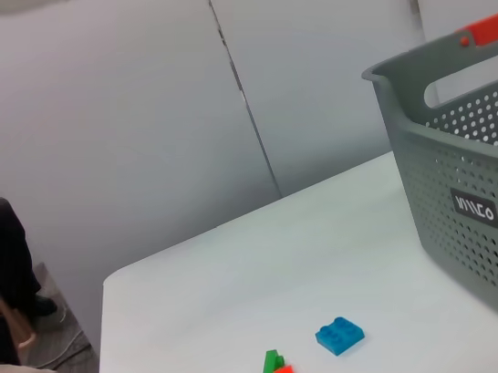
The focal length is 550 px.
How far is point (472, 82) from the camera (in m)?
0.834
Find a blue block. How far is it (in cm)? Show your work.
Position in the image: (341, 335)
Opposite edges: (323, 346), (354, 324)
Size in pixels = √((354 - 323)² + (346 - 324)²) = 38 px
Actual size ≈ 3.4 cm
Depth = focal length × actual size / size in pixels = 550 × 3.4 / 38 = 49.2 cm
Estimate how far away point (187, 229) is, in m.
0.925
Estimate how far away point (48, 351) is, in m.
2.225
